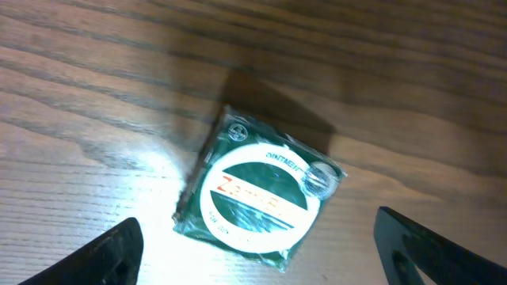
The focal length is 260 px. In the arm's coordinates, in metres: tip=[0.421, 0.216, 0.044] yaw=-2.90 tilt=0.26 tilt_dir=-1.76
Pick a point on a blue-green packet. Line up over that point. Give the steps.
Blue-green packet: pixel (264, 181)
Where the gripper would land: (245, 206)
Gap right in the picture ≈ 0.009 m
Gap up in the picture ≈ 0.012 m
Picture right, in the arm's axes = (cos(yaw), sin(yaw)) = (cos(-2.90), sin(-2.90)) = (-0.971, -0.239)
Picture up, in the arm's axes = (-sin(yaw), cos(yaw)) = (0.239, -0.971)
Move = gap right · picture right + gap up · picture up = 0.009 · (-0.971, -0.239) + 0.012 · (0.239, -0.971) = (-0.006, -0.014) m
Goal = tip + move = (0.421, 0.216) + (-0.006, -0.014) = (0.415, 0.202) m
Distance to move = √((-0.006)² + (-0.014)²) = 0.015 m
Lined up before moving (within 0.02 m)? 0.015 < 0.02, so yes
